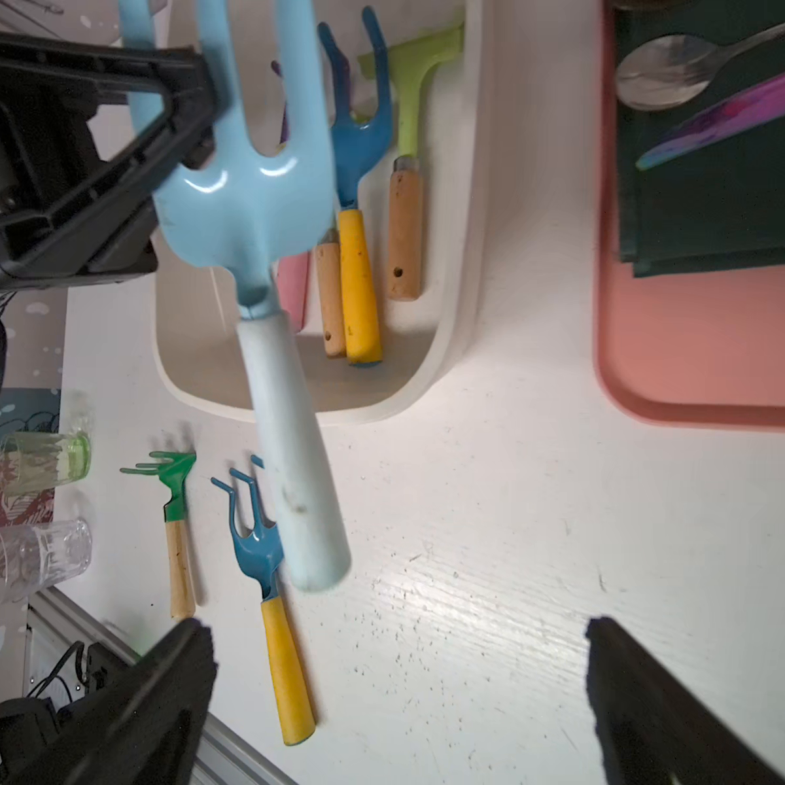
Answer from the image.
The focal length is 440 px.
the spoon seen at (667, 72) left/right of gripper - Right
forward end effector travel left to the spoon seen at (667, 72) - 0.201 meters
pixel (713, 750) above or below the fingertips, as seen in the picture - Below
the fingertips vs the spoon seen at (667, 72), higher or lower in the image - Lower
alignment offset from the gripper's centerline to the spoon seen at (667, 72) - Right 0.135 meters; up 0.121 meters
